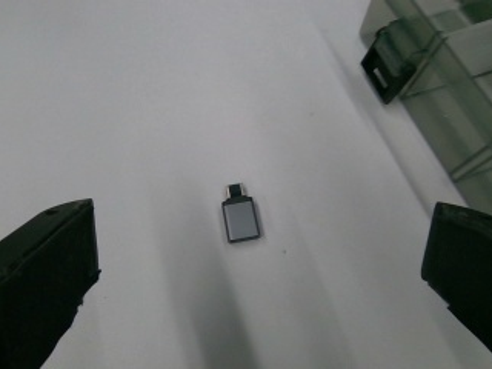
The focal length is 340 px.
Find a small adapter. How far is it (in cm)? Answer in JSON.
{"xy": [240, 219], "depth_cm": 14.8}
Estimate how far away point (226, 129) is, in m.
0.17
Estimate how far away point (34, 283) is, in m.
0.06
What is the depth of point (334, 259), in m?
0.14
